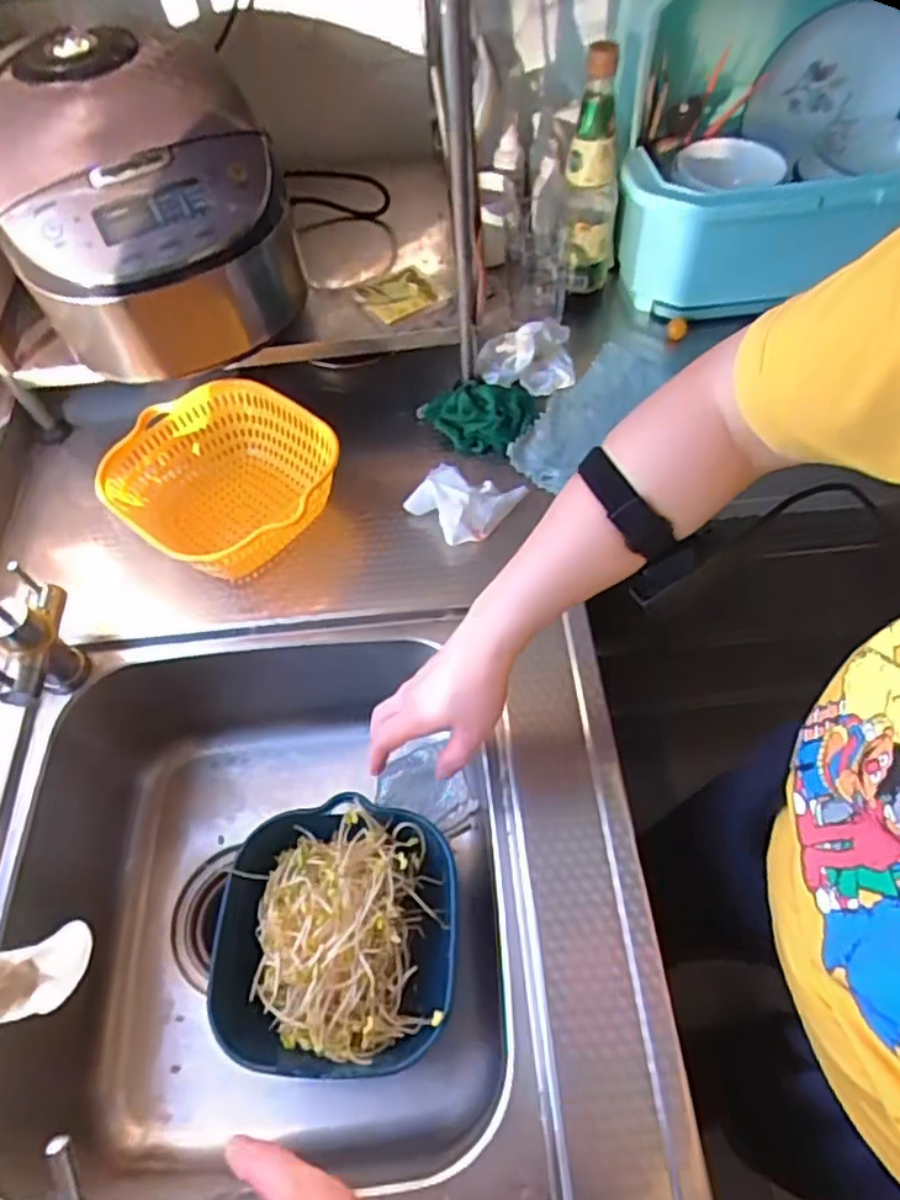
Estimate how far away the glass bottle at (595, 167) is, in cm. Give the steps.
Endpoints: (592, 43), (590, 293)
True span: about 27.4 cm
Apparent span = sqrt((592 - 590)^2 + (293 - 43)^2) = 250 px
Focal length: about 710 px
Depth = focal length * true span / apparent span = 710 * 27.4 / 250 = 77.8 cm
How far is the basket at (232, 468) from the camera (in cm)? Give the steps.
Endpoints: (286, 395), (158, 551)
True span: about 20.0 cm
Apparent span = sqrt((286 - 158)^2 + (551 - 395)^2) = 202 px
Depth = focal length * true span / apparent span = 710 * 20.0 / 202 = 70.3 cm
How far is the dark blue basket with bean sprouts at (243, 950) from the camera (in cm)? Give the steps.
Endpoints: (337, 795), (336, 1080)
True span: about 26.0 cm
Apparent span = sqrt((337 - 336)^2 + (1080 - 795)^2) = 285 px
Depth = focal length * true span / apparent span = 710 * 26.0 / 285 = 64.8 cm
